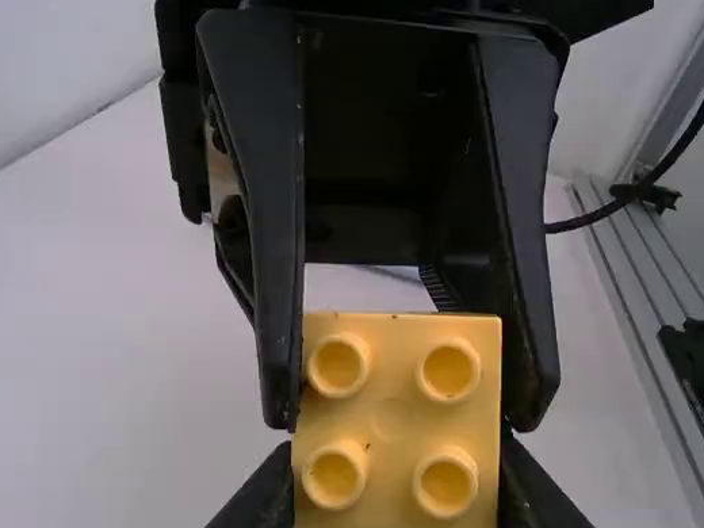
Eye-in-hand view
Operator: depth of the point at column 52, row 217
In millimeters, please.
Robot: 510 mm.
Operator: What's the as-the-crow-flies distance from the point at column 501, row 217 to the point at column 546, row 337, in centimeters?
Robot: 2.3 cm.
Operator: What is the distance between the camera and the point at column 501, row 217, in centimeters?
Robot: 9.1 cm.
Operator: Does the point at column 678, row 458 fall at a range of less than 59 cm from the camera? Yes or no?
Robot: Yes.
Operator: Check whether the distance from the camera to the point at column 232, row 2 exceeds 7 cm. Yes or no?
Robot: Yes.
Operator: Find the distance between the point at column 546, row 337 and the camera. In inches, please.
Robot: 3.1 in.
